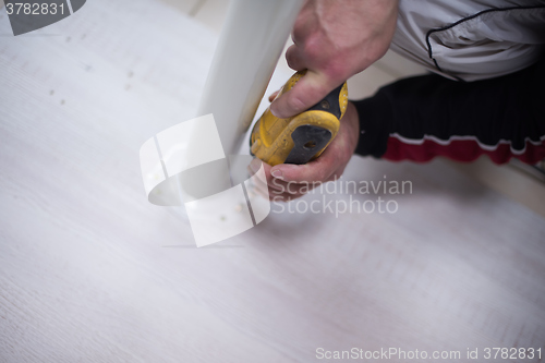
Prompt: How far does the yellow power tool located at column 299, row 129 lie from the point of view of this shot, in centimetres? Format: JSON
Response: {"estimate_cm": 48.4}

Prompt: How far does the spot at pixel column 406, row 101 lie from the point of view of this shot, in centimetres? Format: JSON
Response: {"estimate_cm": 68.6}

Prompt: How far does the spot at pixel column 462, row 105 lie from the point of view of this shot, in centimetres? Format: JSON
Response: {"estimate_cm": 66.3}

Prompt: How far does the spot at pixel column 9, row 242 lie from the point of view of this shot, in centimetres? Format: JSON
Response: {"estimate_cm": 58.8}

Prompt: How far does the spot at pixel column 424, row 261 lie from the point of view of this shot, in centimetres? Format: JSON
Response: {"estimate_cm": 70.3}

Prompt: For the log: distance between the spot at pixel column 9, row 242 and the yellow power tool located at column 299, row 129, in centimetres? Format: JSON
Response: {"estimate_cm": 42.2}

